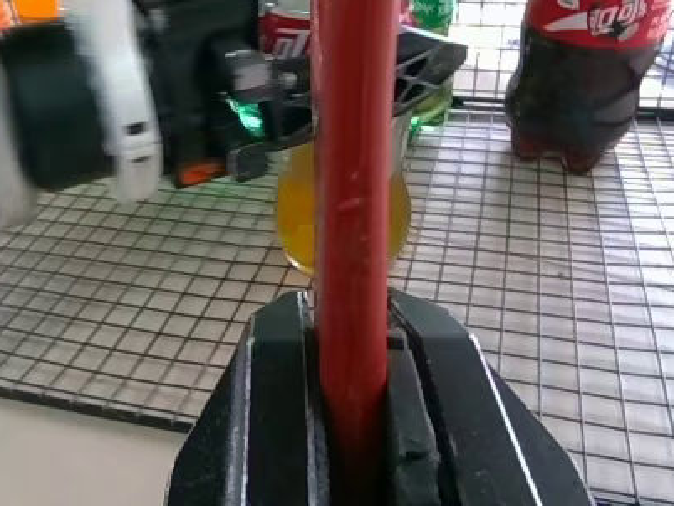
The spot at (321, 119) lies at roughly 0.06 m from the camera.
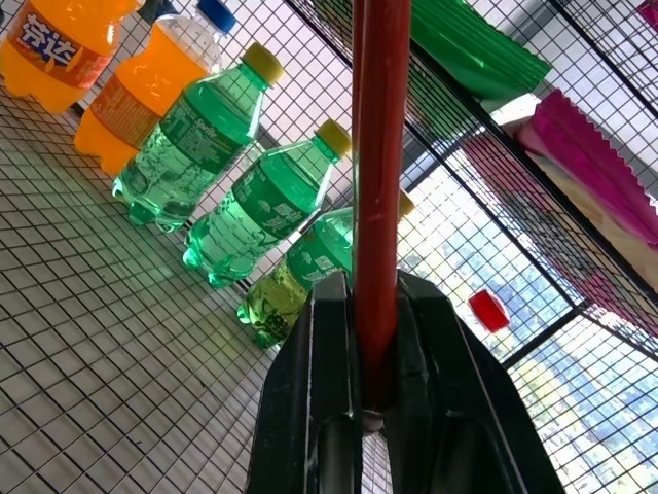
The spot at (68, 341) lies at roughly 0.20 m from the camera.
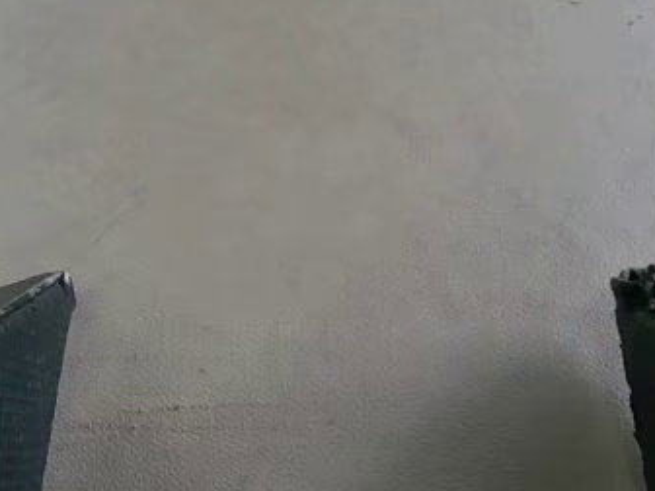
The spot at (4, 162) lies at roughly 0.13 m from the camera.
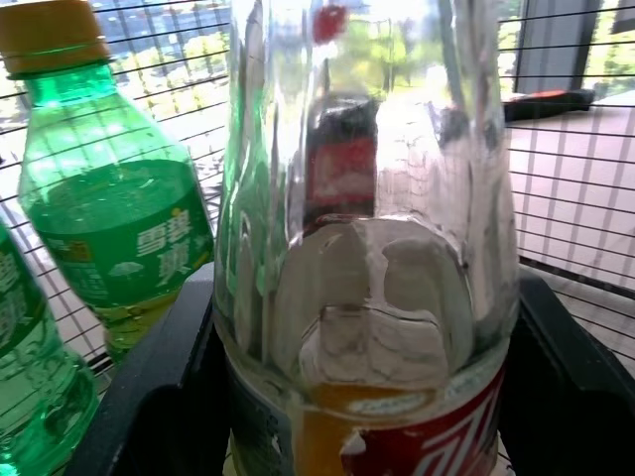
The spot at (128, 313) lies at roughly 0.14 m from the camera.
